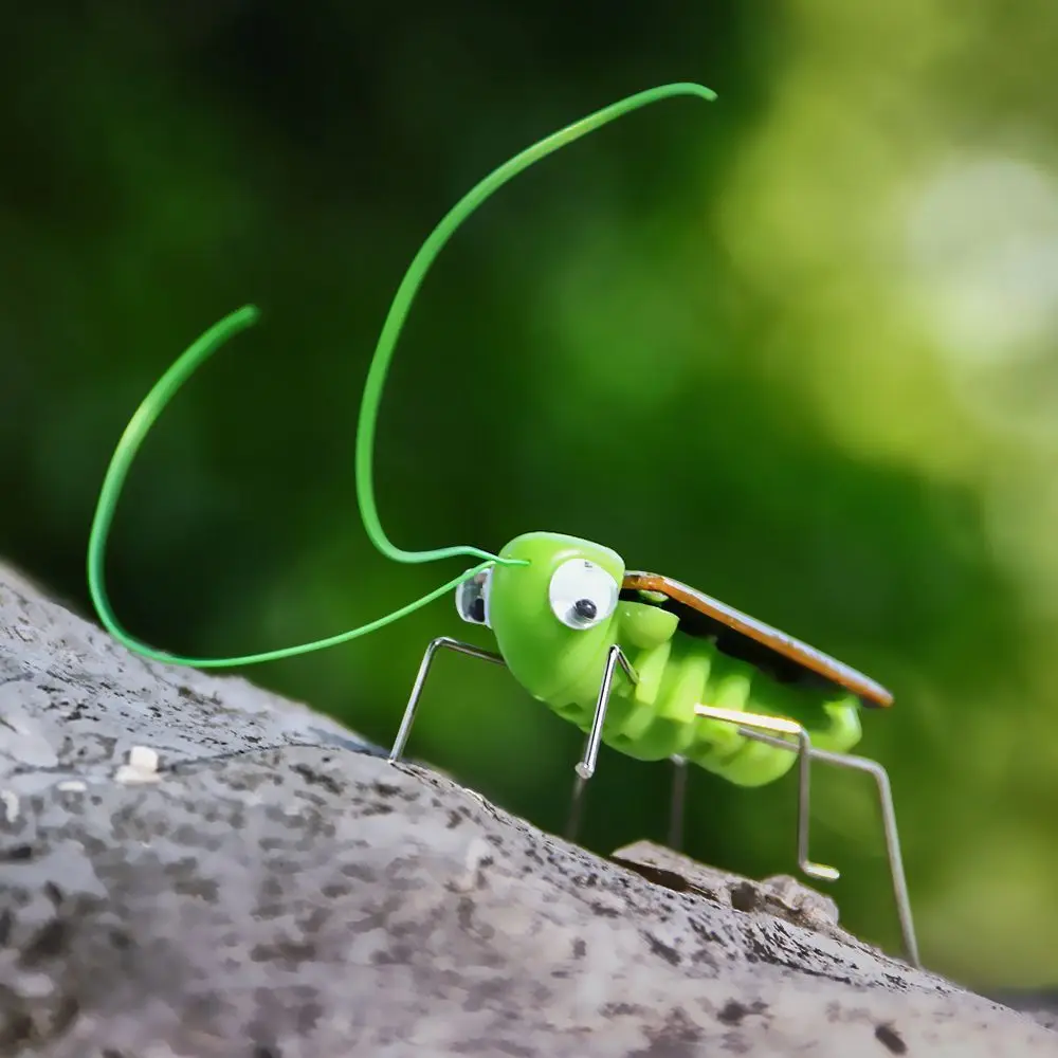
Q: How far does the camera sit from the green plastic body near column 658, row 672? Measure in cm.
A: 15.4 centimeters
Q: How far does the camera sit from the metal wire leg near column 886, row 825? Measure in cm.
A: 16.4 centimeters
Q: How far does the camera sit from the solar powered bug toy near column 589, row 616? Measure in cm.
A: 14.1 centimeters
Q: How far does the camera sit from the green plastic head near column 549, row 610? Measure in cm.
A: 14.2 centimeters
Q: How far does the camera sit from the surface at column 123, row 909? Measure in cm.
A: 10.9 centimeters
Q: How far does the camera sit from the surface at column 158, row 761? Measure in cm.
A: 11.6 centimeters
